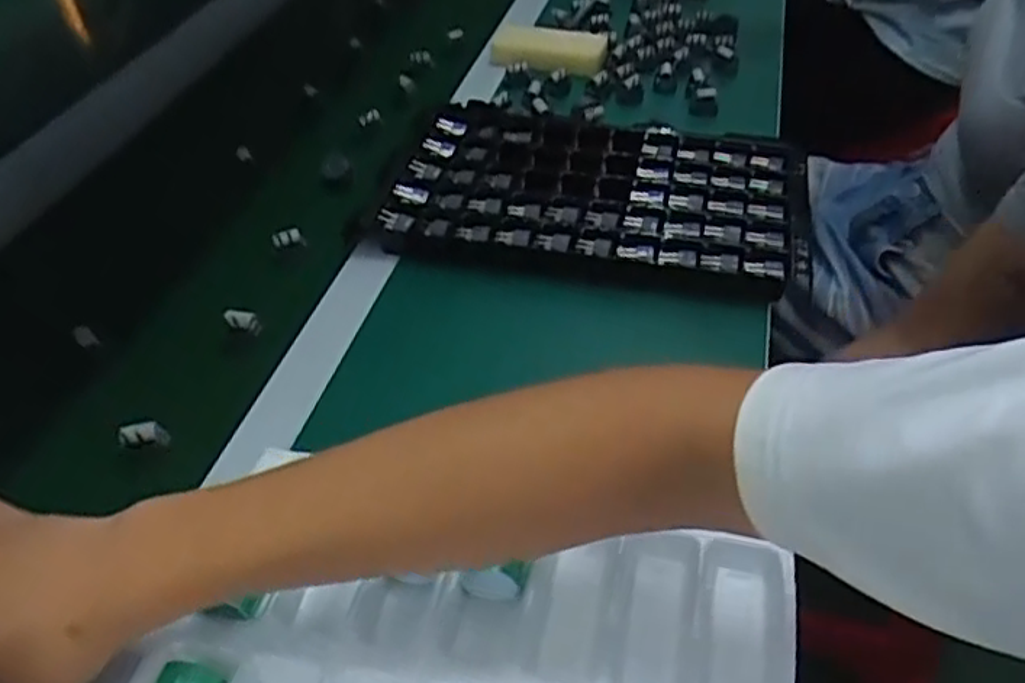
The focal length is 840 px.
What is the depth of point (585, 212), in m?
0.714
